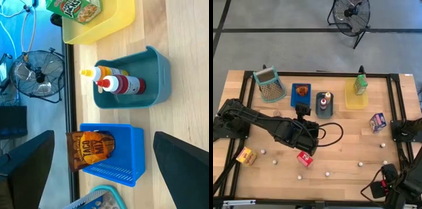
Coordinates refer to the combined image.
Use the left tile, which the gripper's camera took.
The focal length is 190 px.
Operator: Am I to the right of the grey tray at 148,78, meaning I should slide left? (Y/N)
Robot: N
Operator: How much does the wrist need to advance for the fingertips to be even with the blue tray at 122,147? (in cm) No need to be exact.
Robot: 27 centimetres
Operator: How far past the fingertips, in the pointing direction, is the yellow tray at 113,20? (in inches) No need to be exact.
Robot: 13 inches
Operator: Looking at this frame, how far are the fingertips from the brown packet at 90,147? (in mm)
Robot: 305 millimetres
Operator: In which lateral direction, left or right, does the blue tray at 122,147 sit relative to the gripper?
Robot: right
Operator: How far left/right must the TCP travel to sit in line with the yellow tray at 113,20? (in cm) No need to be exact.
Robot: right 4 centimetres
